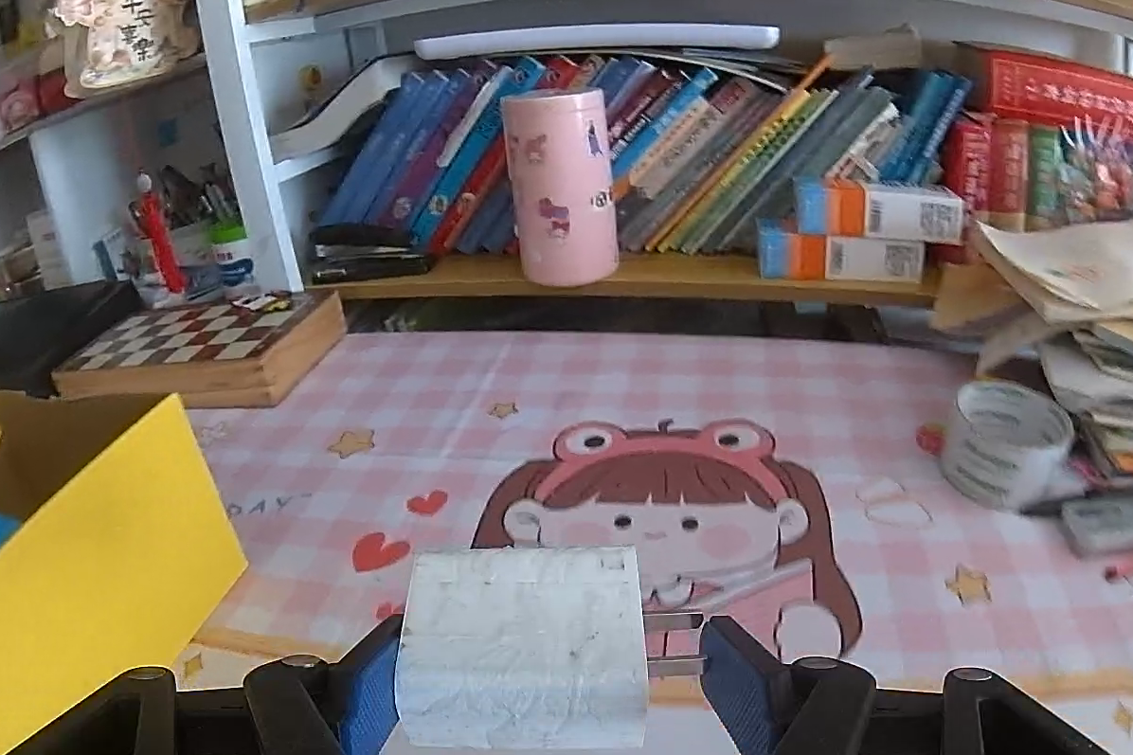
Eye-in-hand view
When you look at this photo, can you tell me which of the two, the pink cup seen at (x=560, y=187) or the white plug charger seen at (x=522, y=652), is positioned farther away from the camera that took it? the pink cup
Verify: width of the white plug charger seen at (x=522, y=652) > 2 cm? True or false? true
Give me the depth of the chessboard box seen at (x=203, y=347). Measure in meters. 0.552 m
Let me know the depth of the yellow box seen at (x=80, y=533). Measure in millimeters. 262 mm
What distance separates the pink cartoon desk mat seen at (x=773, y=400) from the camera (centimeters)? 47.6 cm
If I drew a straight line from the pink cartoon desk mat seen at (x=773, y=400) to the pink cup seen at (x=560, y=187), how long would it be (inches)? 9.3 in
